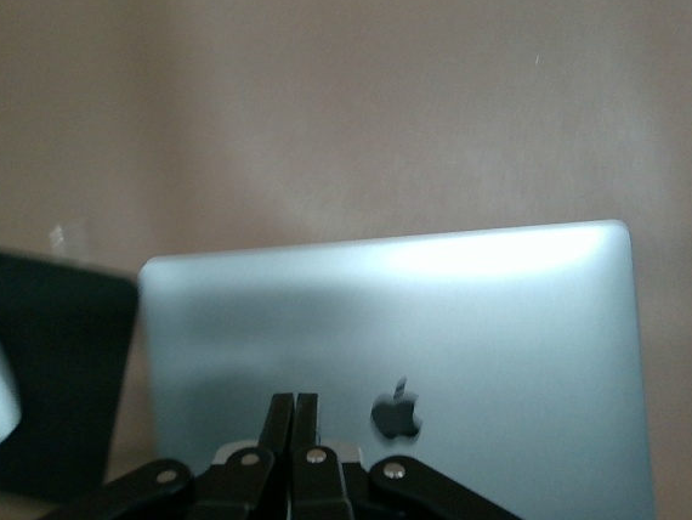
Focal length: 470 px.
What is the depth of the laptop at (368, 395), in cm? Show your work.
Physical span ≈ 30.5 cm
Edges: (154, 413), (642, 373)
Span in the image = √((642 - 154)² + (413 - 373)²) = 490 px
Depth = focal length × physical span / span in the image = 470 × 30.5 / 490 = 29.3 cm
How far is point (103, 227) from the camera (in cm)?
30.7
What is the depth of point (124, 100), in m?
0.31
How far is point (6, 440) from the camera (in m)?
0.31
